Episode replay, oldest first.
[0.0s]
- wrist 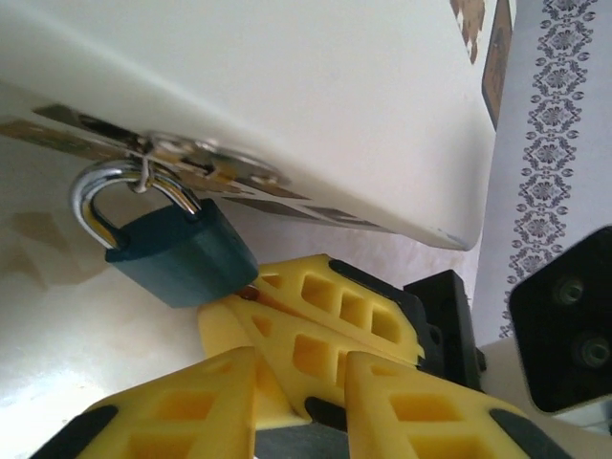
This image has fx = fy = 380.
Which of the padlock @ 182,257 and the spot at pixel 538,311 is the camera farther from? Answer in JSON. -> {"answer": "spot at pixel 538,311"}
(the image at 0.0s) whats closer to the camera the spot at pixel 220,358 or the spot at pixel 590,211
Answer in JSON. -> {"answer": "spot at pixel 220,358"}
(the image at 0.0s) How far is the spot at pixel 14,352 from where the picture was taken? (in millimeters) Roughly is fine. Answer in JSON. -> {"answer_mm": 96}
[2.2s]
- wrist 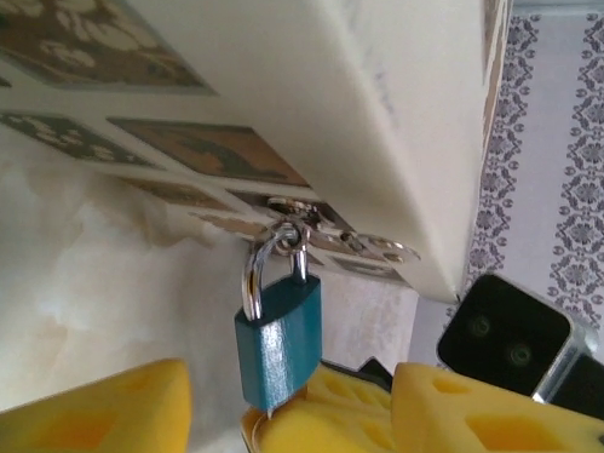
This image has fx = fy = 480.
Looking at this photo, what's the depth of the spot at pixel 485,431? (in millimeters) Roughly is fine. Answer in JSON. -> {"answer_mm": 73}
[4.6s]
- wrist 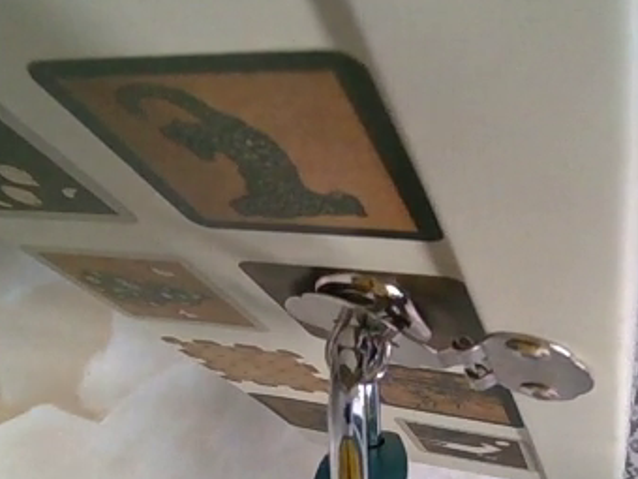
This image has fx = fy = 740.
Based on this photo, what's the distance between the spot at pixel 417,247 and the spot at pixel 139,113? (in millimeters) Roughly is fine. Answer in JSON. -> {"answer_mm": 27}
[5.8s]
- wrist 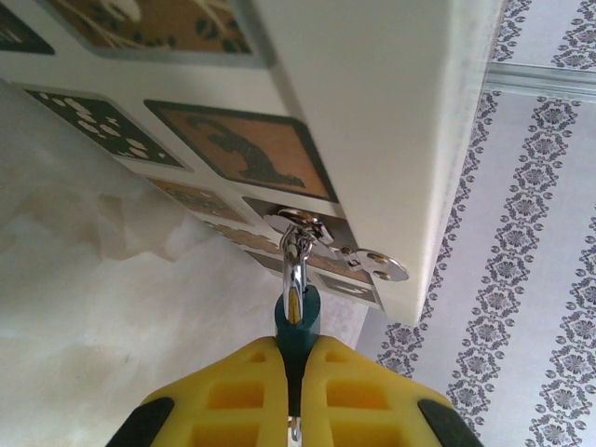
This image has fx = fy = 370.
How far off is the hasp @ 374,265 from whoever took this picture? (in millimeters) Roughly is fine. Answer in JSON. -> {"answer_mm": 104}
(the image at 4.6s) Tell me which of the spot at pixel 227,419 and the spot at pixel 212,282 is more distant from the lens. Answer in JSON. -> {"answer": "spot at pixel 227,419"}
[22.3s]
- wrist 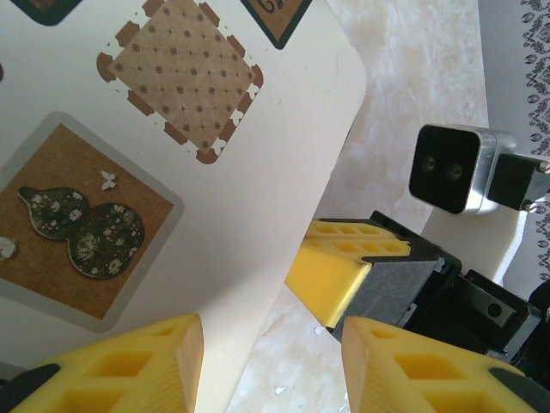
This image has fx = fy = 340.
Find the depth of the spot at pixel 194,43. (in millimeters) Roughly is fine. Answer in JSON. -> {"answer_mm": 95}
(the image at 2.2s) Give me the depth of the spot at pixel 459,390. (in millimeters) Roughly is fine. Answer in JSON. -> {"answer_mm": 79}
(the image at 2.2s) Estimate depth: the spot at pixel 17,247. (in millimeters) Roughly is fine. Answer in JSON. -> {"answer_mm": 102}
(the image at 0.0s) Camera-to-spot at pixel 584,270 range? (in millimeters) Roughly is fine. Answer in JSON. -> {"answer_mm": 100}
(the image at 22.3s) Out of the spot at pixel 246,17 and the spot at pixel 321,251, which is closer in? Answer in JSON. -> {"answer": "spot at pixel 246,17"}
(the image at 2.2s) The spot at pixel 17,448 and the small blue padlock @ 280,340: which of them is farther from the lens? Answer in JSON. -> {"answer": "small blue padlock @ 280,340"}
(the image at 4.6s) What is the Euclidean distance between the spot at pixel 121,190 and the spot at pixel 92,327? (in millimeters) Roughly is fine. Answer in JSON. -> {"answer_mm": 75}
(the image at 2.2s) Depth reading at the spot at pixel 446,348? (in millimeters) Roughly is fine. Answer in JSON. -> {"answer_mm": 194}
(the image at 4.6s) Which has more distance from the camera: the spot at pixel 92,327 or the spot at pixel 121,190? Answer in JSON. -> {"answer": "spot at pixel 92,327"}
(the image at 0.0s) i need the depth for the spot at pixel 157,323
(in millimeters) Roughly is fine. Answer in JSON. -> {"answer_mm": 129}
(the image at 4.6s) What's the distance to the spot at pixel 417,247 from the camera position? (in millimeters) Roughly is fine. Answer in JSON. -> {"answer_mm": 69}
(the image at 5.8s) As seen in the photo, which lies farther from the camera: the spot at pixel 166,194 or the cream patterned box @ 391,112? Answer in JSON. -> {"answer": "spot at pixel 166,194"}
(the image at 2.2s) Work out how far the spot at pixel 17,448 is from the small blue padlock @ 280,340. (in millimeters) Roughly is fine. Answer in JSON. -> {"answer_mm": 60}
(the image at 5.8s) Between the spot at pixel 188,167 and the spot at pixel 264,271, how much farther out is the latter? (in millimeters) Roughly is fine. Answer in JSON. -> {"answer_mm": 136}
